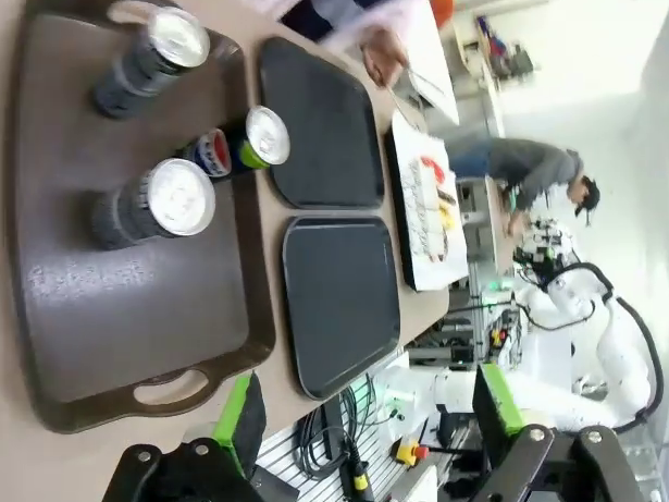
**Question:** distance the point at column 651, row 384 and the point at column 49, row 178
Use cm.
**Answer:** approx 113.1 cm

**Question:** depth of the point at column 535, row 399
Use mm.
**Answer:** The depth is 768 mm.

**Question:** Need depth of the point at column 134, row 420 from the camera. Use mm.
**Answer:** 307 mm from the camera.

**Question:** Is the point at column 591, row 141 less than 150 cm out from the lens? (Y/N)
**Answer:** N

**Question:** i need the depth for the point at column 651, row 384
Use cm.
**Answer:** That's 67.6 cm.

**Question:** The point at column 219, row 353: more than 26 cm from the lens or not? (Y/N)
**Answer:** Y

